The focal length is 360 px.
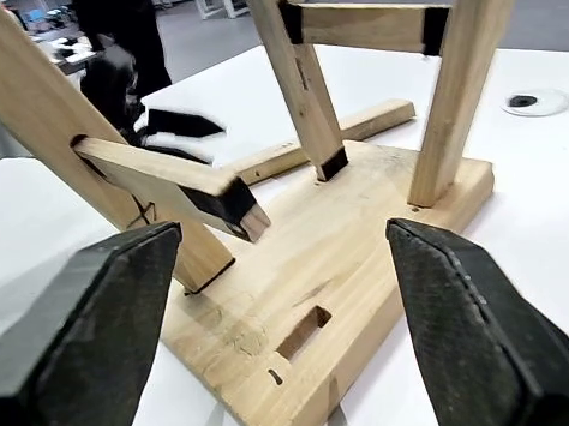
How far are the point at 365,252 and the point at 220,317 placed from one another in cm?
9.9

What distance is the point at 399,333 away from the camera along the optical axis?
0.213 m

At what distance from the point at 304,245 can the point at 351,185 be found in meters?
0.074

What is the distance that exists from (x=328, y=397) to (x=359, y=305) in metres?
0.050

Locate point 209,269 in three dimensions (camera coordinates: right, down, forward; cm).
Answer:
(-5.0, 3.8, 24.3)

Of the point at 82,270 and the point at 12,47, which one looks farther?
the point at 12,47

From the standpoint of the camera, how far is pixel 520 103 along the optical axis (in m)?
0.365

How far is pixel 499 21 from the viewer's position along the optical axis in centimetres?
18.2

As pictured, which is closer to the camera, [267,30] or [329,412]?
[329,412]

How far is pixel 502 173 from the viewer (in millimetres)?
295

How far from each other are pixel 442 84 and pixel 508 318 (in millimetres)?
171

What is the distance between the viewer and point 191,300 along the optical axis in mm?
240

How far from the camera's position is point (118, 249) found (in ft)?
0.242

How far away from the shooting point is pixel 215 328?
0.709 feet

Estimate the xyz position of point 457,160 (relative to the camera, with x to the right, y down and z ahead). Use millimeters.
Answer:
(113, -34, 242)

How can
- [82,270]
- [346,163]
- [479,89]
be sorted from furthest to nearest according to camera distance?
[346,163] > [479,89] > [82,270]

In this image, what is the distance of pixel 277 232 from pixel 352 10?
15.4 centimetres

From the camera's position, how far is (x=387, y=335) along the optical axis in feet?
0.696

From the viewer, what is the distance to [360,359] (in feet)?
0.644

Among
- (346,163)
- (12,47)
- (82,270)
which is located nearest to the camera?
(82,270)

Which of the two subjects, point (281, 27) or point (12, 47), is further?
point (281, 27)

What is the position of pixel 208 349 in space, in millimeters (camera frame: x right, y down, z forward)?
(-43, 78, 205)

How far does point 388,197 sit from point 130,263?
0.226 m
